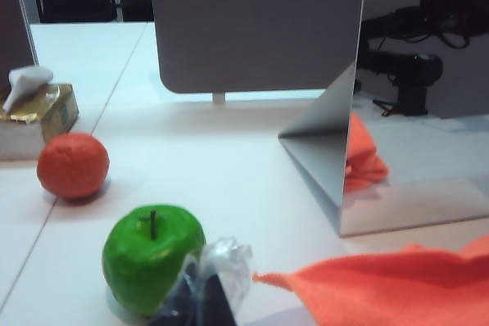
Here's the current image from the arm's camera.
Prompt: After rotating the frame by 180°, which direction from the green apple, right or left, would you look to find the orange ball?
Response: Right

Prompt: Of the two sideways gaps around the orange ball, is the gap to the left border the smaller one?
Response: Yes

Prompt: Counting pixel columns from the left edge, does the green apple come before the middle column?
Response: Yes

